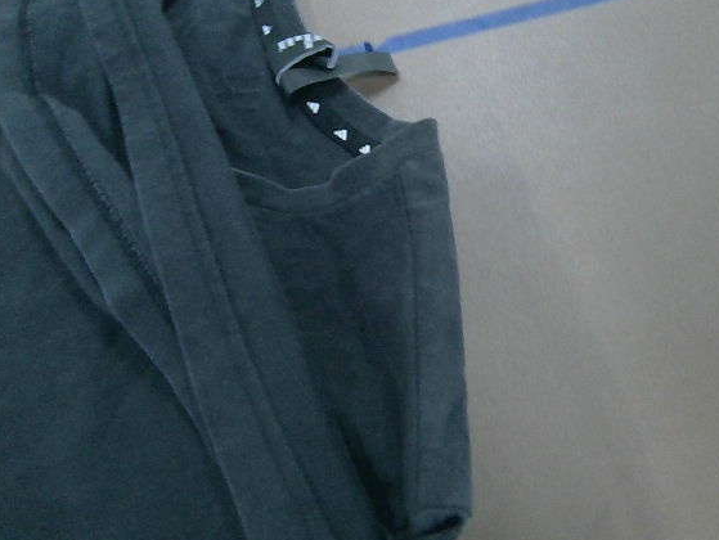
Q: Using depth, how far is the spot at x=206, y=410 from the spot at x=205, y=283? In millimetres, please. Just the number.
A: 44
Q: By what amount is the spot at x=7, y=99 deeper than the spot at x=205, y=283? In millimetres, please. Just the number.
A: 65
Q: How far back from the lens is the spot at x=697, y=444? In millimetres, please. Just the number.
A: 207
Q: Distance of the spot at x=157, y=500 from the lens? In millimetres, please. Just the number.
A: 229
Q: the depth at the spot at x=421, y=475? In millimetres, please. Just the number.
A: 186
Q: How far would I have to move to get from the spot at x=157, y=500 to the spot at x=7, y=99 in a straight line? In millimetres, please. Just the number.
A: 193
